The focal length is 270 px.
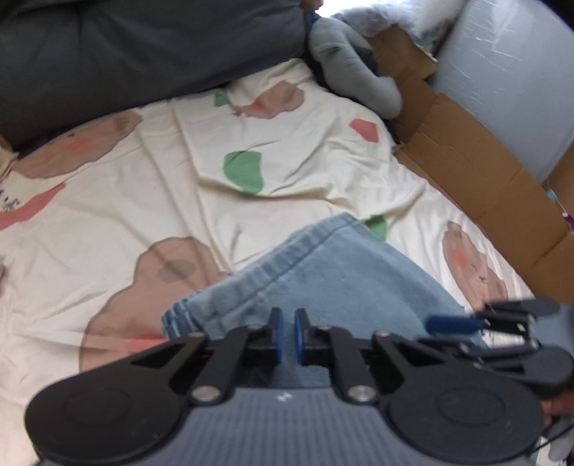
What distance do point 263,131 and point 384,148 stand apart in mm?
243

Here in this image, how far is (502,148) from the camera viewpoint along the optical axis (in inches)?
18.35

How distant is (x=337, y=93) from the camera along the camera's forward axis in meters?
0.474

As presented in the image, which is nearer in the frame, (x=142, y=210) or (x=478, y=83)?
(x=142, y=210)

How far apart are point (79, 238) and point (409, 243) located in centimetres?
38.5

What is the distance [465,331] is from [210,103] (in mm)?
451

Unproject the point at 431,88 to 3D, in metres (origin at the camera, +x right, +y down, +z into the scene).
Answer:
(0.379, -0.427, 0.518)

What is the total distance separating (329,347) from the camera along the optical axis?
9.6cm

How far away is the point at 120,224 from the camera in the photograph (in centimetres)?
20.9

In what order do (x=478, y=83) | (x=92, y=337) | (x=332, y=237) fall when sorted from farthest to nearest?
(x=478, y=83), (x=332, y=237), (x=92, y=337)

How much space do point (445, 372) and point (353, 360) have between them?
1.15 inches

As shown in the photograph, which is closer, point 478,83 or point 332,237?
point 332,237

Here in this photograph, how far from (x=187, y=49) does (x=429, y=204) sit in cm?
50.0

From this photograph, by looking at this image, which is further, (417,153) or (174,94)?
(417,153)

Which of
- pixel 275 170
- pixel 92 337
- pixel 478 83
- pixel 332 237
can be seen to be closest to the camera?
pixel 92 337

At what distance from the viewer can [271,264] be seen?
17.3cm

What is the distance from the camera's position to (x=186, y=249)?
8.62 inches

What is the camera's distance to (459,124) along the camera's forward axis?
20.38 inches

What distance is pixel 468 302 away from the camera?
312 mm

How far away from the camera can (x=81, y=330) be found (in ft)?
0.461

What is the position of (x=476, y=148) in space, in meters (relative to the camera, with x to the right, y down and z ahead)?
(0.490, -0.268, 0.515)

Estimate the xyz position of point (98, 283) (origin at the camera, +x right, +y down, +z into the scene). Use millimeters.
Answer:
(-143, 23, 170)

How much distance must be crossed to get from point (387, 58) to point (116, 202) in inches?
27.89
